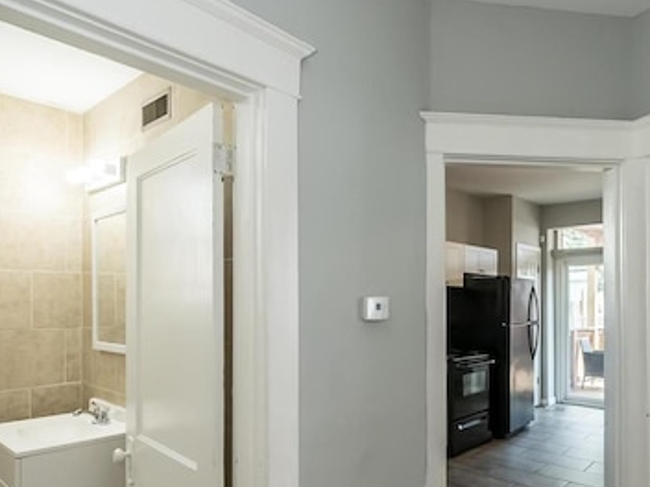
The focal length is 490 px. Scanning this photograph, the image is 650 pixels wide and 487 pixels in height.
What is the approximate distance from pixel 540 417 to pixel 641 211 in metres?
4.50

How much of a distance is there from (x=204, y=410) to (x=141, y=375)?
1.78 ft

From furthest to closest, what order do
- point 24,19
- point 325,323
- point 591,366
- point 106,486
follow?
point 591,366 → point 106,486 → point 325,323 → point 24,19

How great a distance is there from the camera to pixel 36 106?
308cm

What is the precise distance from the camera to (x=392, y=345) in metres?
1.86

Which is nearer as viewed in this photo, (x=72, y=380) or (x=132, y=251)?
(x=132, y=251)

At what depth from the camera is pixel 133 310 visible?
2.10 metres

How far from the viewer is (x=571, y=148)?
6.88 ft

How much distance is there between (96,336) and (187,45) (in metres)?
2.07

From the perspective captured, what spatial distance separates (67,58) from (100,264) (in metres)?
1.04

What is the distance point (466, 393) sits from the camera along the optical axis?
14.8 feet

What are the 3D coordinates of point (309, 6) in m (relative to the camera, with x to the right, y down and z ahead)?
(-0.03, -0.76, 1.68)

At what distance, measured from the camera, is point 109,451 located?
7.97 feet

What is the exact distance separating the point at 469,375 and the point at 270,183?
147 inches

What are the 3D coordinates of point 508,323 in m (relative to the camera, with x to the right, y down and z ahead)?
(1.98, 0.87, 5.01)

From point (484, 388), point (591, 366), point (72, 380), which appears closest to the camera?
point (72, 380)

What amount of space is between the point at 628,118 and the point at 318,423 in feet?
6.38

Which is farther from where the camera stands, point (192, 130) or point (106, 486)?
point (106, 486)

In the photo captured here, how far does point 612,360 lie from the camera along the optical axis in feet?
6.83

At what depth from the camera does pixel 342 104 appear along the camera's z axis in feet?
5.77

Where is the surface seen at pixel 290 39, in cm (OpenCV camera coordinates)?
(-9, -61, 157)

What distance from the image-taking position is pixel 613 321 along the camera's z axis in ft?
6.86

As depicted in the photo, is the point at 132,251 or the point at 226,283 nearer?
the point at 226,283
